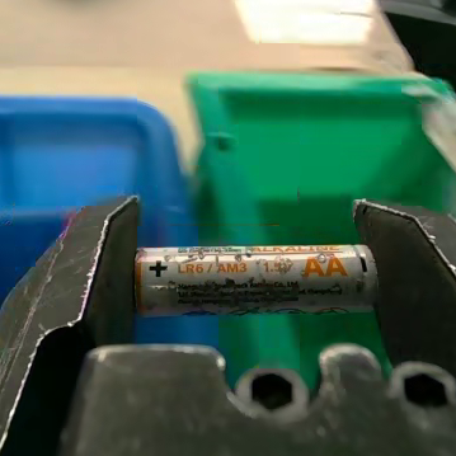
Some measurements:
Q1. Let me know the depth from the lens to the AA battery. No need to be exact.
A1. The AA battery sits 10 cm from the camera.

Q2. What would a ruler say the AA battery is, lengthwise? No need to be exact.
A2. The real-world length of the AA battery comes to approximately 5 cm.

